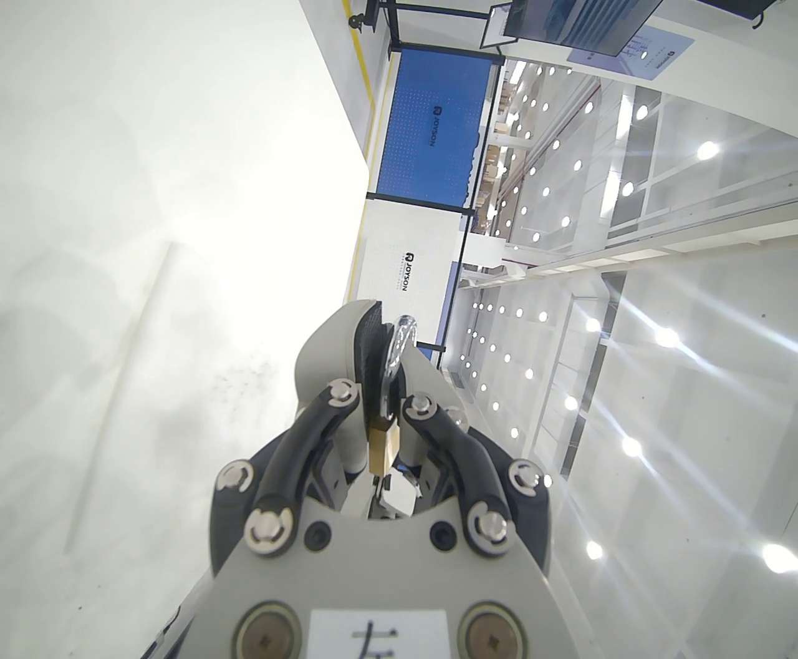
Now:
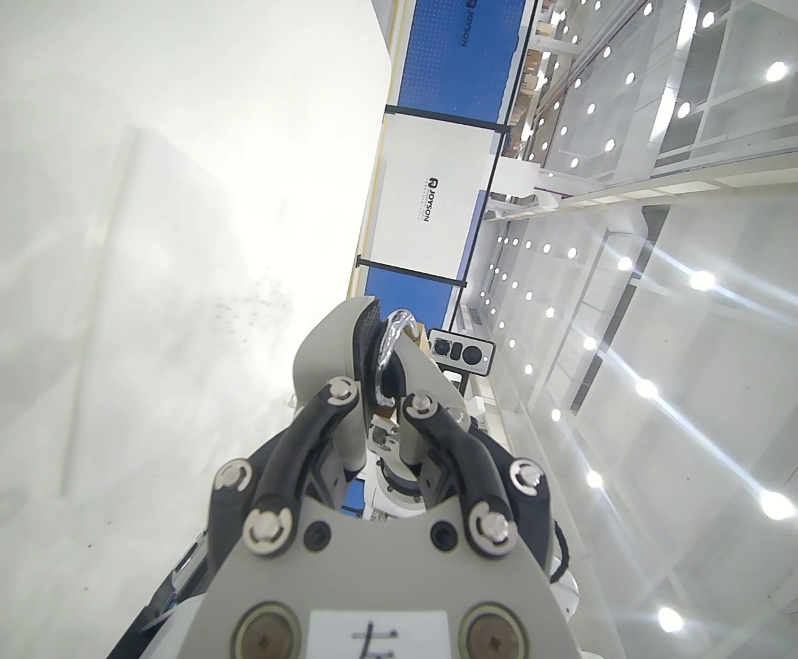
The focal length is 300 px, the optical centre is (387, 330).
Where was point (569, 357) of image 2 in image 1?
[553, 418]
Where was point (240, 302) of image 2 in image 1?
[235, 374]
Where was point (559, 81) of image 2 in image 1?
[516, 170]
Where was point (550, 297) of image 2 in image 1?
[527, 359]
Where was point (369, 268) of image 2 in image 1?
hidden
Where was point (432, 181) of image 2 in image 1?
[409, 255]
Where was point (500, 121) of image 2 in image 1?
[466, 205]
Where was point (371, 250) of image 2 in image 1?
hidden
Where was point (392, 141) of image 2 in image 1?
[371, 223]
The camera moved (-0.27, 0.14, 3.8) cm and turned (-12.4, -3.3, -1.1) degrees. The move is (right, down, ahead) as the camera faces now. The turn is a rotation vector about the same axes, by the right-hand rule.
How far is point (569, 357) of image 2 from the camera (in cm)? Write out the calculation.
Same point in image 1: (553, 418)
Lens distortion: small
Corrected for the turn = (553, 418) rotated by (12.4, 3.3, 1.1) degrees = (568, 356)
Shift in x = 568 - 569 = -1 px, too small to triangulate
Depth ~ 509.6 cm
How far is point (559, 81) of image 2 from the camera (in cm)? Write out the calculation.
Same point in image 1: (516, 170)
Lens distortion: too large to triangulate
Depth ~ 502.9 cm
